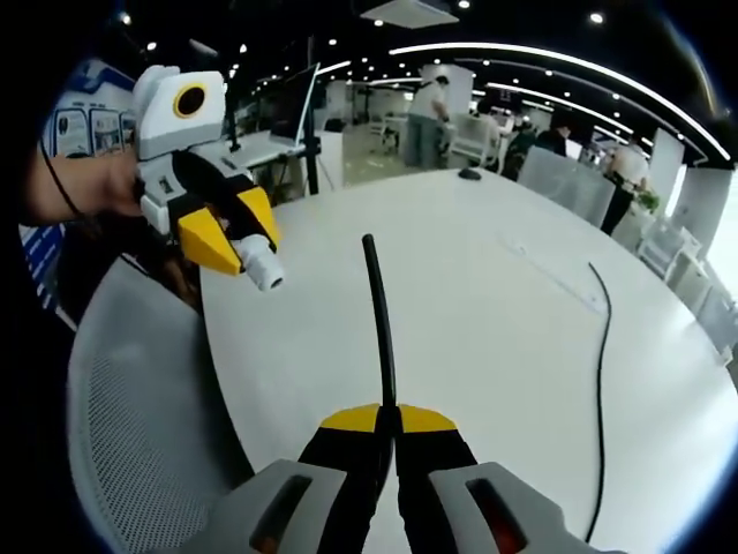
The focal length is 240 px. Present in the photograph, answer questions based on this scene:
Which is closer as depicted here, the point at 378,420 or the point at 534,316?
the point at 378,420

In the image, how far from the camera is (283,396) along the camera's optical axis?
0.778ft

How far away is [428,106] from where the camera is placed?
8.650 feet

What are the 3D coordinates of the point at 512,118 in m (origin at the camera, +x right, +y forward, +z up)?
(1.928, 2.520, 2.459)

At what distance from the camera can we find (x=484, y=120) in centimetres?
217.7

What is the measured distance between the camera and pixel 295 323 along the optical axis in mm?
316

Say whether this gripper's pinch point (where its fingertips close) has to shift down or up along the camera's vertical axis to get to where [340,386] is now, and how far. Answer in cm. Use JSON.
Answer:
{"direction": "down", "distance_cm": 4.8}

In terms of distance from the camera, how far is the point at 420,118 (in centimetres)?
283.5

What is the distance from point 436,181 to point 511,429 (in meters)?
0.784

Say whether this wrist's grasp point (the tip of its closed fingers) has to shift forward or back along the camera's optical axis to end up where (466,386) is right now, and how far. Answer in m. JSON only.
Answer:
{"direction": "forward", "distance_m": 0.129}

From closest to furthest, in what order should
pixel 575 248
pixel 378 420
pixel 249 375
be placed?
pixel 378 420 → pixel 249 375 → pixel 575 248

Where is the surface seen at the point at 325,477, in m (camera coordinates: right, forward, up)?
(-0.014, 0.049, -0.050)

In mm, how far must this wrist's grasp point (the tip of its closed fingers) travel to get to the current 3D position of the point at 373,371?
148

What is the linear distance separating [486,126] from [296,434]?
3.148 metres

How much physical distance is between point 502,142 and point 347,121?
354.0cm

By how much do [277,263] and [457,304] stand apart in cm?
28.9

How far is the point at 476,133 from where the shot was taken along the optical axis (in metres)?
2.339

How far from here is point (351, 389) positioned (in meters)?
0.250

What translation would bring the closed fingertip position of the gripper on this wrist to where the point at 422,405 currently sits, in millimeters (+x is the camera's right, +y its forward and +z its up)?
(42, 112, -65)

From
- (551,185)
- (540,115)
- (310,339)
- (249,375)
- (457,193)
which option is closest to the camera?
(249,375)

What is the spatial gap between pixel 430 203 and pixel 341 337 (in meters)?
0.476

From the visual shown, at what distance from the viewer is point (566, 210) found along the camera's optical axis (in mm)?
752

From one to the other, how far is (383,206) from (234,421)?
559 mm

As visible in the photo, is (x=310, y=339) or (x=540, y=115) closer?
(x=310, y=339)

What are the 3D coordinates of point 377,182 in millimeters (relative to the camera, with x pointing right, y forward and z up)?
(-7, 743, 339)

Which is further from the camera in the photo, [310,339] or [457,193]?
[457,193]

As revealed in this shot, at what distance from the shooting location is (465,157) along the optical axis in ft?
8.499
